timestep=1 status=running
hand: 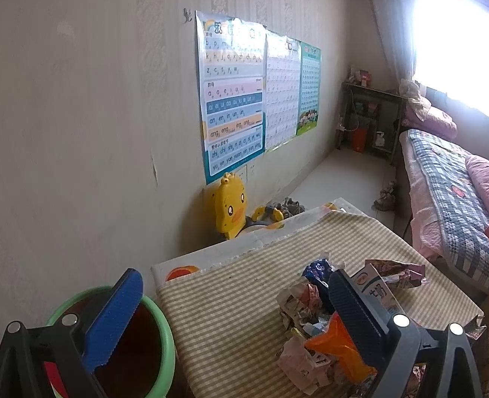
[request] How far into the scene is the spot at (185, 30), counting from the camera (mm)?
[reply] About 495 millimetres from the camera.
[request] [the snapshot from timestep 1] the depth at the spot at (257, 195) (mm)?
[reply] Somewhere near 1144 millimetres.
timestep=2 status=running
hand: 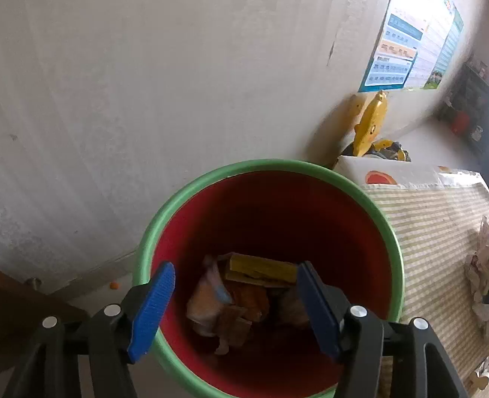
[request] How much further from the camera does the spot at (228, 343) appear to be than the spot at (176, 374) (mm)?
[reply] About 199 millimetres further away.
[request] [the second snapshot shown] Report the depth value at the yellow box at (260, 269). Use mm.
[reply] About 340 millimetres.
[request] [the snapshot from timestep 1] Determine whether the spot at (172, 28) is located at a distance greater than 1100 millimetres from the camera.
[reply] No
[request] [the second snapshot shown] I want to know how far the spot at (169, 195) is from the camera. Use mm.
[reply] Around 478 millimetres.
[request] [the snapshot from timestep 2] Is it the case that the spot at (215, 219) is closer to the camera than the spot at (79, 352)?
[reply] No
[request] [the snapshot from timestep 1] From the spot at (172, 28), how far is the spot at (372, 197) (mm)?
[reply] Around 1575 millimetres.
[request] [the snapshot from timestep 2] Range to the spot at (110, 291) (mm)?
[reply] It's 585 millimetres away.
